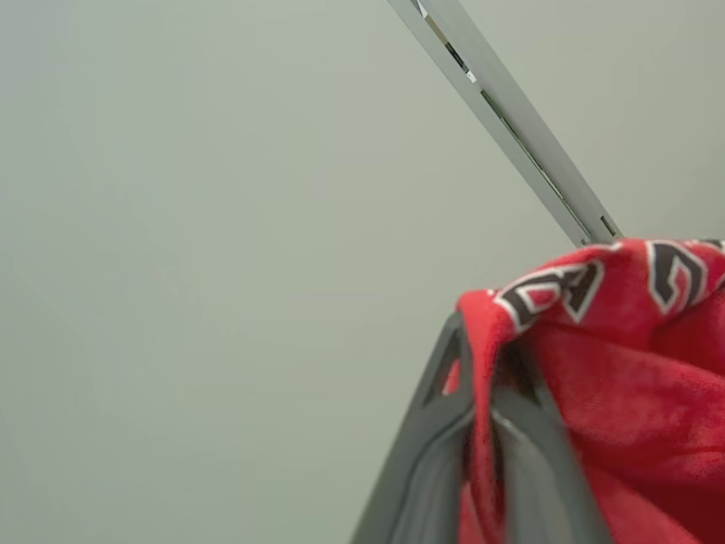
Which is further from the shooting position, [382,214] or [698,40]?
[698,40]

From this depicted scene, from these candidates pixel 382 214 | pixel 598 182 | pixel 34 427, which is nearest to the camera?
pixel 34 427

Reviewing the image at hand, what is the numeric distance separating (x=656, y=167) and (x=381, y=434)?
57.0 centimetres

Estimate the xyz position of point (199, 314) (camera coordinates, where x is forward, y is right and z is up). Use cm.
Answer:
(48.4, -13.5, -3.7)

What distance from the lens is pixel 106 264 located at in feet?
1.52

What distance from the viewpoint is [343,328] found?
1.765 ft

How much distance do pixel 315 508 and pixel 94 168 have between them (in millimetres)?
355

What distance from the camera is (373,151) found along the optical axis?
0.56 meters

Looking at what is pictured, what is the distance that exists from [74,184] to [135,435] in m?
0.20

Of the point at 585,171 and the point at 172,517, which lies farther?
the point at 585,171

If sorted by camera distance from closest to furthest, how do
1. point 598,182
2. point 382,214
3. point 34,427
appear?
1. point 34,427
2. point 382,214
3. point 598,182

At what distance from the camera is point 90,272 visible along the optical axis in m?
0.46

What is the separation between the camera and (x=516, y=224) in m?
0.65

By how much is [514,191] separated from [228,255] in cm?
35.5

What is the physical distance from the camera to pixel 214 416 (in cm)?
48.5

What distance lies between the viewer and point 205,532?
1.588 ft

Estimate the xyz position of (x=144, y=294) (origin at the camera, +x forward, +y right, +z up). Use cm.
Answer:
(47.1, -17.3, -1.9)

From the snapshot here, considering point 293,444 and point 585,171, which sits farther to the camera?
point 585,171

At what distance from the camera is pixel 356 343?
1.784 feet

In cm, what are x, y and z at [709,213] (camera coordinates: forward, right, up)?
(78.1, 55.7, 9.8)

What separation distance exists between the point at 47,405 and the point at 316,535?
0.26 m

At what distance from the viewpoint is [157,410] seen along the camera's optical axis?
1.532ft

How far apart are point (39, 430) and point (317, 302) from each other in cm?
23.3
